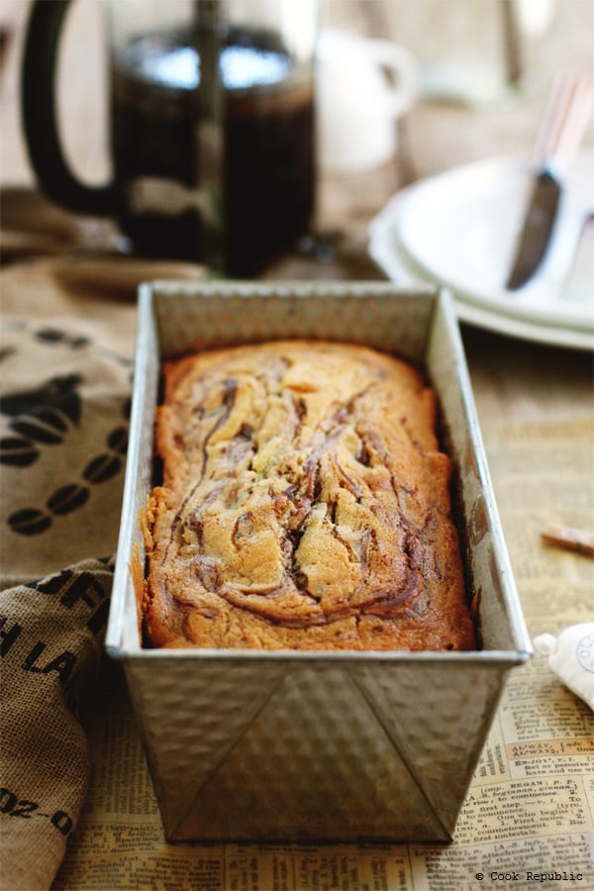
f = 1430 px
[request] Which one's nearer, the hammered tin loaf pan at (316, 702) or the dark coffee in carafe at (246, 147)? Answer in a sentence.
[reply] Of the hammered tin loaf pan at (316, 702) and the dark coffee in carafe at (246, 147), the camera is closer to the hammered tin loaf pan.
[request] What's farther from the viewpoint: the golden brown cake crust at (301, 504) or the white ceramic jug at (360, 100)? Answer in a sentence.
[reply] Of the golden brown cake crust at (301, 504) and the white ceramic jug at (360, 100), the camera is farther from the white ceramic jug.
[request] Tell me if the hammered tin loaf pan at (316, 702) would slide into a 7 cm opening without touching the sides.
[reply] no
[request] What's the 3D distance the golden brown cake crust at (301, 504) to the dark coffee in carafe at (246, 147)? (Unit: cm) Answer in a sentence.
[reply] The dark coffee in carafe at (246, 147) lies at a distance from the golden brown cake crust at (301, 504) of about 22.3 cm.
